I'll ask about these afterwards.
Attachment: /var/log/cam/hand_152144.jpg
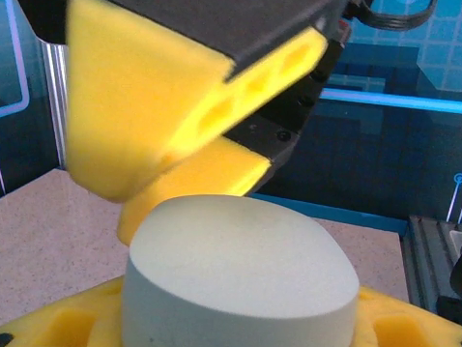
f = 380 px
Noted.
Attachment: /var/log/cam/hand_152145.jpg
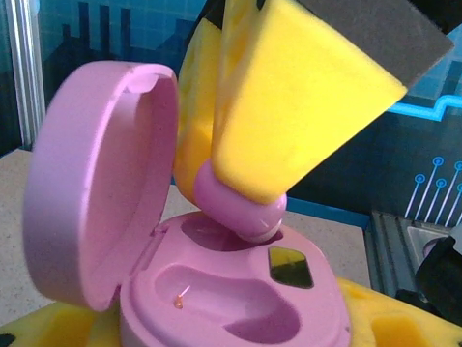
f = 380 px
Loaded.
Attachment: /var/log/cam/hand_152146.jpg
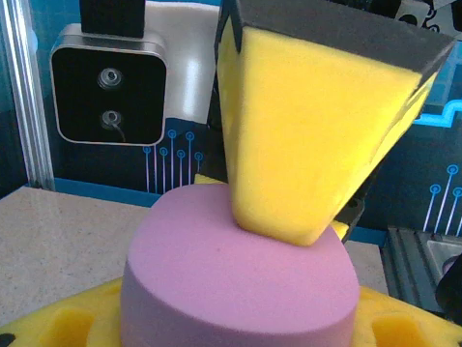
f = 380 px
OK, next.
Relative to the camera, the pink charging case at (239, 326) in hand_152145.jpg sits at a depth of 65 millimetres.
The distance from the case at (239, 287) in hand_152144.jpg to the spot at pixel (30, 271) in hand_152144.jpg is 545 millimetres.
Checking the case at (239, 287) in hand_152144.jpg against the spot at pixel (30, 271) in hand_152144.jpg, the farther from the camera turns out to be the spot at pixel (30, 271) in hand_152144.jpg.
